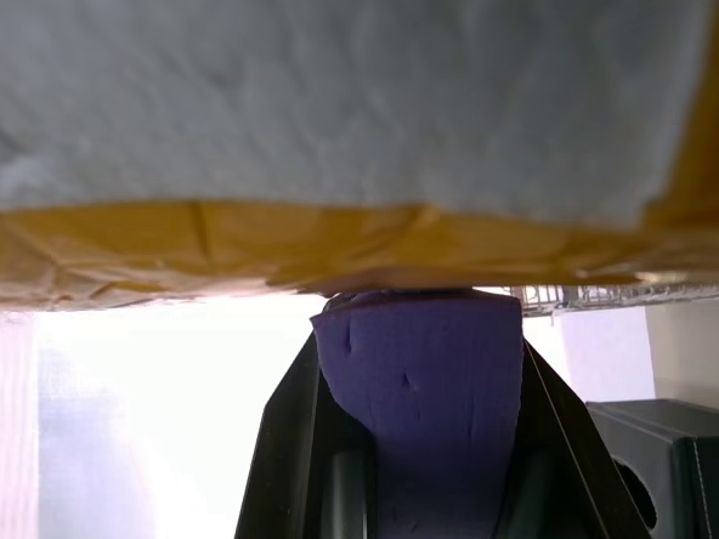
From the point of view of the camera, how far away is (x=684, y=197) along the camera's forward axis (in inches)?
2.15

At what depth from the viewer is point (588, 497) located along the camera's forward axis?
0.200 ft

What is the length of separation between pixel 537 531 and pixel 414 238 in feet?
0.139

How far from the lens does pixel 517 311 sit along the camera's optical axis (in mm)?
63

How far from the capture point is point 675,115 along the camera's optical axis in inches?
1.92

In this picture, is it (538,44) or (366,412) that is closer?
(538,44)

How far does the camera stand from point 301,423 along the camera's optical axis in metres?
0.066

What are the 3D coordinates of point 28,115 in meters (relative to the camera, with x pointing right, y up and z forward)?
(-0.034, 0.016, 0.048)

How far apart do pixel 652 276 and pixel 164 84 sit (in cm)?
7.0

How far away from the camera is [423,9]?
0.140ft

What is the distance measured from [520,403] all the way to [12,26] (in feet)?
0.245

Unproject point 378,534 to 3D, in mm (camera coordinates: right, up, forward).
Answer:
(3, -38, 68)

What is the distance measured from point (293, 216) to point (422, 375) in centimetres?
2.6

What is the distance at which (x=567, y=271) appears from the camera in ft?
0.219

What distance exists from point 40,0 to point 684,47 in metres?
0.060

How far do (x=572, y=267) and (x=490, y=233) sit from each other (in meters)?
0.015

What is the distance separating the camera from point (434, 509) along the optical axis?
0.068 meters

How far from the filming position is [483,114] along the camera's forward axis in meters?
0.048

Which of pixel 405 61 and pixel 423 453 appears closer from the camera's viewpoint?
pixel 405 61

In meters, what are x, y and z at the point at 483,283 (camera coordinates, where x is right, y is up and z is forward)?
(0.017, -0.002, 0.066)
